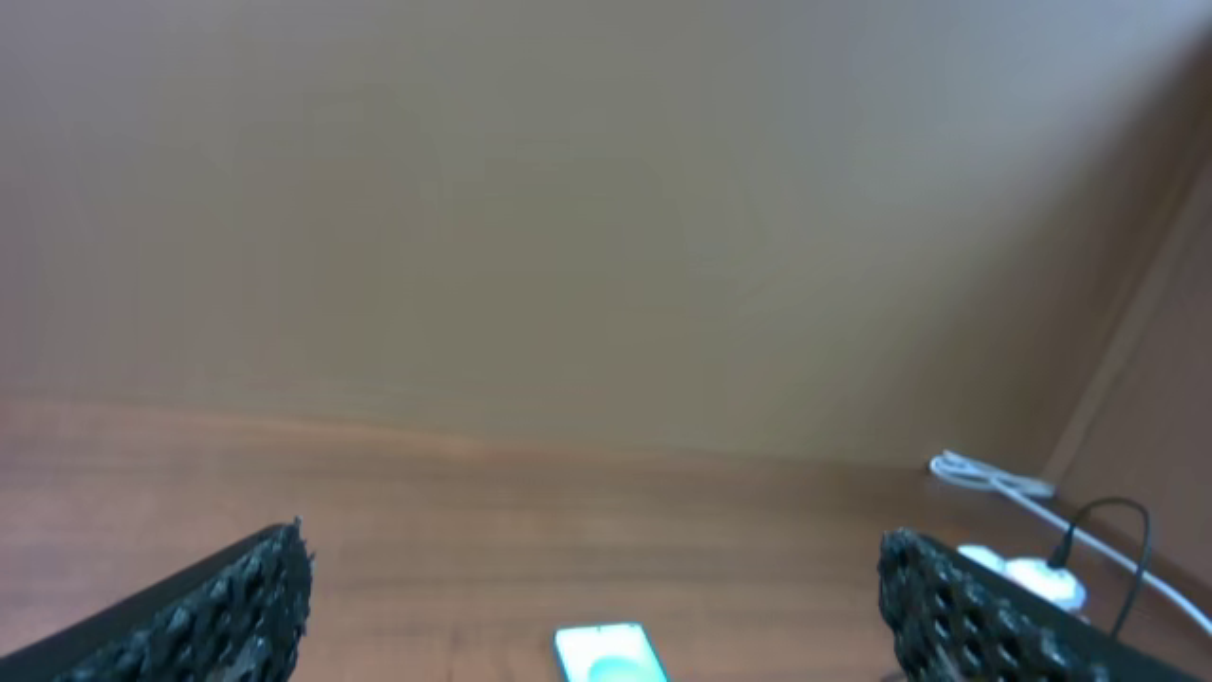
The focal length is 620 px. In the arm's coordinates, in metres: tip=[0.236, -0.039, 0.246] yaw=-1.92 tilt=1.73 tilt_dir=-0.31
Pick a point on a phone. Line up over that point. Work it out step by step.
Phone: pixel (608, 654)
Going straight down, the gripper lands: below the picture
Error right in the picture: about 0.064 m
Error up in the picture: about 0.257 m
Picture right, in the arm's axes = (cos(yaw), sin(yaw)) = (cos(-1.92), sin(-1.92)) = (-0.342, -0.940)
Picture up, in the arm's axes = (-sin(yaw), cos(yaw)) = (0.940, -0.342)
Move = error right * picture right + error up * picture up = 0.064 * (-0.342, -0.940) + 0.257 * (0.940, -0.342) = (0.220, -0.148) m
New position = tip + move = (0.236, -0.039) + (0.220, -0.148) = (0.456, -0.187) m
Length of the move = sqrt(0.220^2 + (-0.148)^2) = 0.265 m
Already lined up (within 0.02 m)? 0.265 >= 0.02, so no
